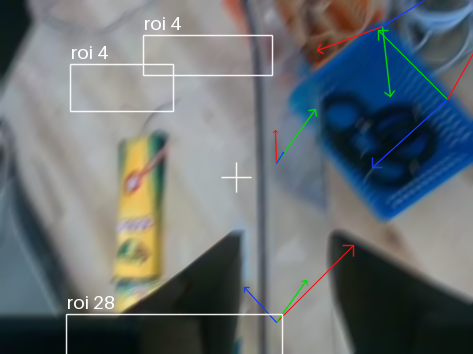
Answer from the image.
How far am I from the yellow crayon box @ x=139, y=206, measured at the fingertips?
145 mm
